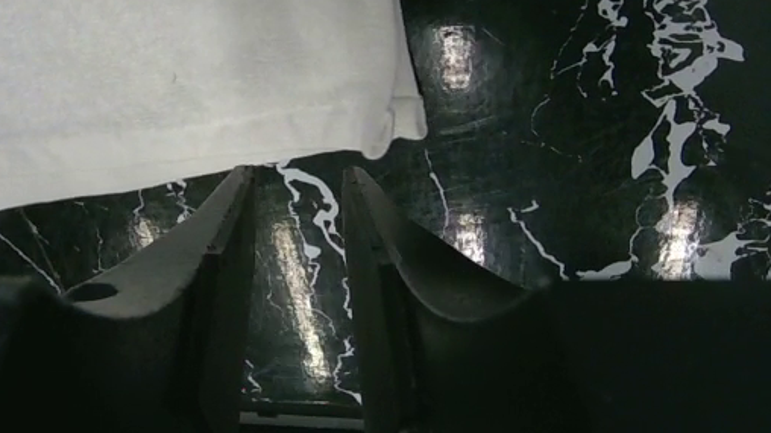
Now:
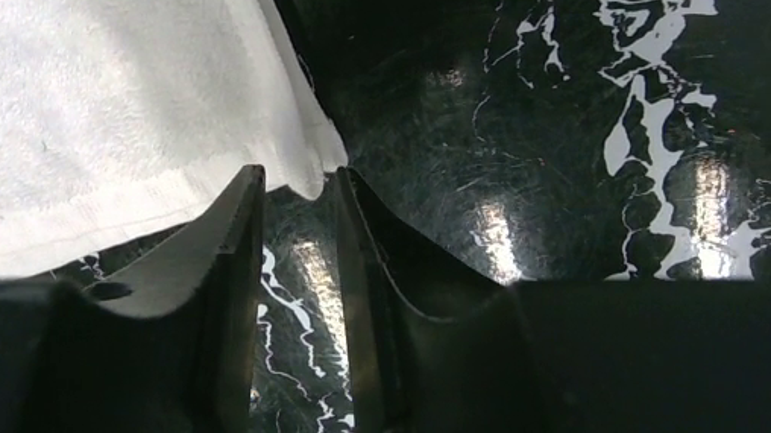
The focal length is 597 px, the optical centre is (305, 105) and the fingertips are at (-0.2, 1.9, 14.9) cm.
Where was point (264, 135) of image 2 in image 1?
[362, 96]
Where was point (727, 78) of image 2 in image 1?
[742, 113]
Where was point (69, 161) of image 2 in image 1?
[191, 94]
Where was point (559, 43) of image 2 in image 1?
[614, 64]
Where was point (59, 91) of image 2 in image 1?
[201, 33]
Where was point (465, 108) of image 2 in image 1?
[527, 105]
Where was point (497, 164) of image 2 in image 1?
[542, 155]
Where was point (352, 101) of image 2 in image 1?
[439, 82]
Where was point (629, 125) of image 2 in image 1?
[656, 139]
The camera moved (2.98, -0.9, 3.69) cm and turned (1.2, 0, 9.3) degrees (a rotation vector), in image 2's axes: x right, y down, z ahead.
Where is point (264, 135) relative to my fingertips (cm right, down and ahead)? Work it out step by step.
Same point in image 1: (362, 96)
Lens distortion: small
Without the rotation = (362, 96) rotated by (-1.2, 0, -9.3) degrees = (361, 99)
Shift in x = 361 - 264 = 97 px
Pixels from centre = 361 - 305 = 56 px
Depth = (focal length * move right - pixels from centre * move ahead) / shift = (597 * 2.98 - 56 * 3.69) / 97 = (1779.06 - 206.64) / 97 = 1572.42 / 97 = 16.2 cm
Right of the camera = (x - centre x) * depth / focal length = (264 - 305) * 16.2 / 597 = -1.1 cm
Down from the camera = (y - centre y) * depth / focal length = (135 - 105) * 16.2 / 597 = 0.8 cm
From the fingertips = (right, down, depth) - fingertips = (-1.1, 0.8, 16.2) - (-0.2, 1.9, 14.9) = (-0.9, -1.1, 1.3) cm
Would the fingertips close on that exact spot? no
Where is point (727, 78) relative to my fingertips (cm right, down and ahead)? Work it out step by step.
Same point in image 1: (742, 113)
Lens distortion: small
Without the rotation = (742, 113) rotated by (-1.2, 0, -9.3) degrees = (738, 55)
Shift in y = 55 - 78 = -23 px
Pixels from centre = 55 - 105 = -50 px
Depth = (focal length * move down - pixels from centre * move ahead) / shift = (597 * (-0.9) - (-50) * 3.69) / (-23) = (-537.3 - (-184.5)) / (-23) = -352.8 / (-23) = 15.3 cm
Right of the camera ~ 11.0 cm
Down from the camera ~ -0.7 cm
From the fingertips = (right, down, depth) - fingertips = (11.0, -0.7, 15.3) - (-0.2, 1.9, 14.9) = (11.2, -2.6, 0.4) cm
Would the fingertips close on that exact spot? no
